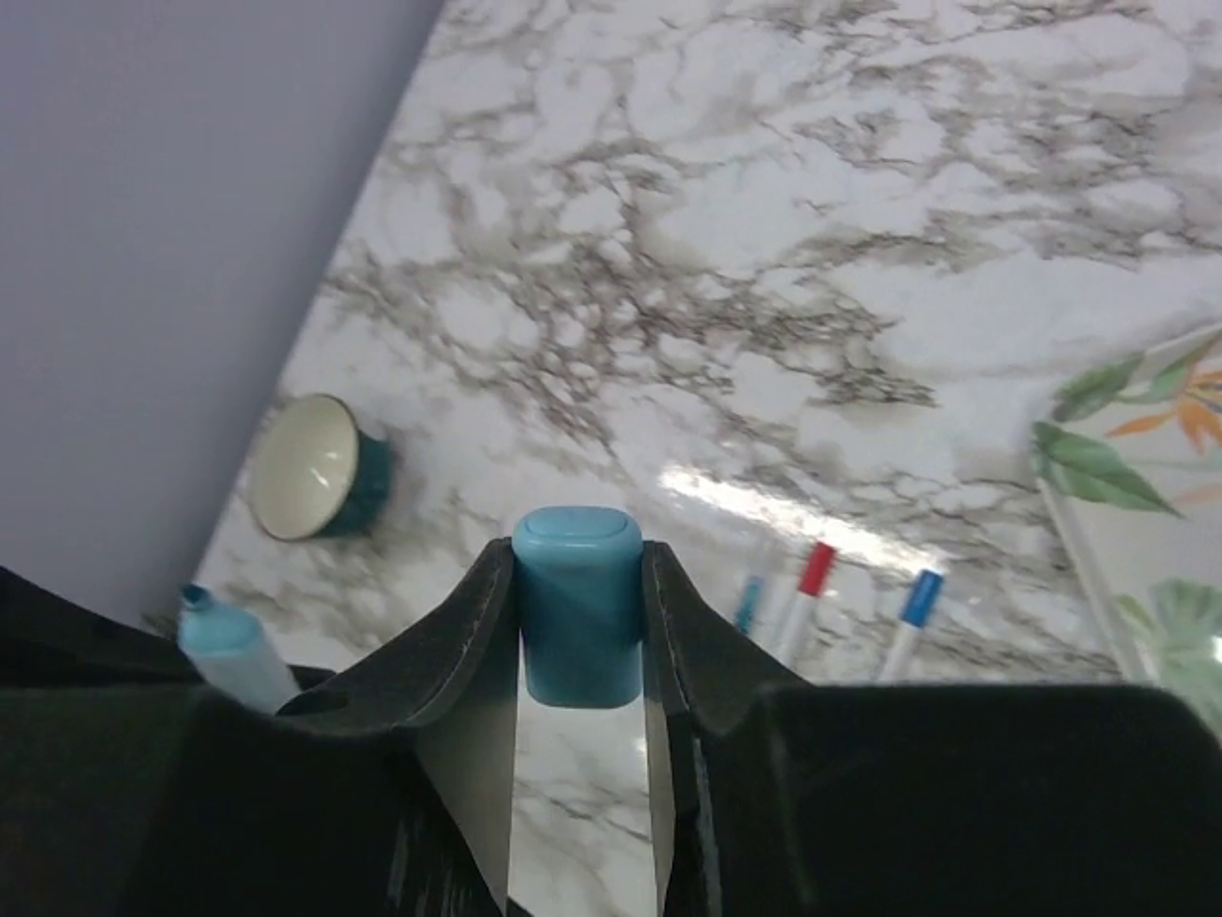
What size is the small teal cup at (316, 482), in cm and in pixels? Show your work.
Actual size ≈ 10.7 cm
Edges: (287, 541), (352, 411)
Size in pixels = √((352 - 287)² + (541 - 411)²) = 145 px
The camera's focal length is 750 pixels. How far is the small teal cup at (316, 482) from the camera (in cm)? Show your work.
Distance = focal length × actual size / size in pixels = 750 × 10.7 / 145 = 55.3 cm
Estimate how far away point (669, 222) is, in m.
0.535
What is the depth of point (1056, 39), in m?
0.439
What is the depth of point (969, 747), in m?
0.033
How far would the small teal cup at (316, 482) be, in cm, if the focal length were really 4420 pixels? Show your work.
Distance = focal length × actual size / size in pixels = 4420 × 10.7 / 145 = 326.2 cm
